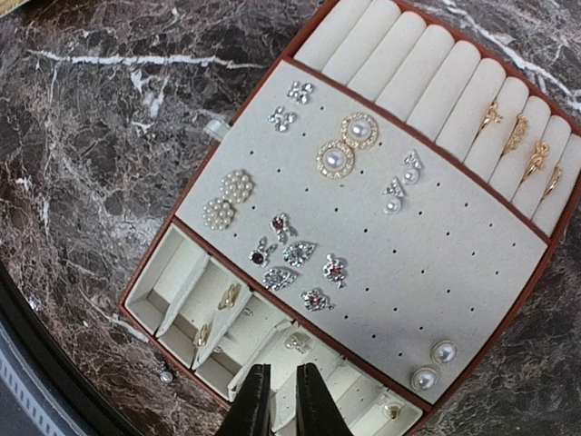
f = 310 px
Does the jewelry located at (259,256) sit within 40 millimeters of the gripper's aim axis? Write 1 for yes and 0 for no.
1
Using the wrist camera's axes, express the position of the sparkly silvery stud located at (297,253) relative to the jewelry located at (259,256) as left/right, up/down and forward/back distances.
16 millimeters to the right, then 2 millimeters up, then 3 millimeters back.
